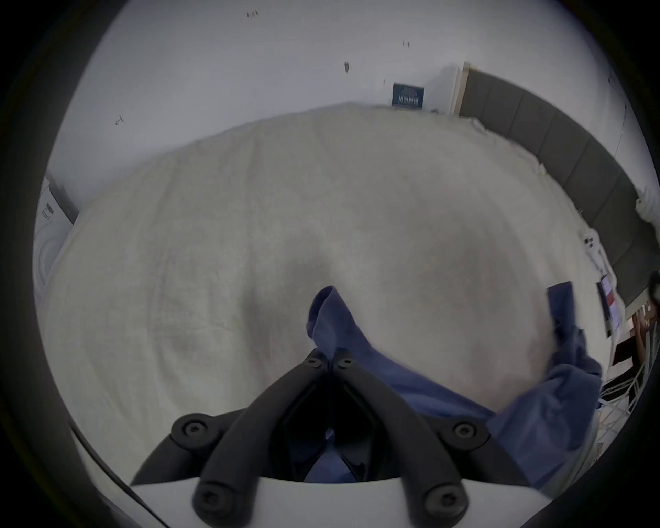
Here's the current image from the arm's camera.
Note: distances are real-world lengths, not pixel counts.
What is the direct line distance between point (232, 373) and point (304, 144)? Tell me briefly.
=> distance from point (232, 373) to point (304, 144) is roughly 0.402 m
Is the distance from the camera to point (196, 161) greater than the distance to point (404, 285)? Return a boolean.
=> true
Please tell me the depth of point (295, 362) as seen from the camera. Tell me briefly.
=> Along the camera's viewing axis, point (295, 362) is 0.144 m out.
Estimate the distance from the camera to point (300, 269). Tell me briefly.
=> By my estimate, point (300, 269) is 0.190 m from the camera.
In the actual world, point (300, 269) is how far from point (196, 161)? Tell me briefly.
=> The estimated distance from point (196, 161) to point (300, 269) is 0.438 m.
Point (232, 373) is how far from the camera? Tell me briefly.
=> Looking through the camera, point (232, 373) is about 0.136 m away.
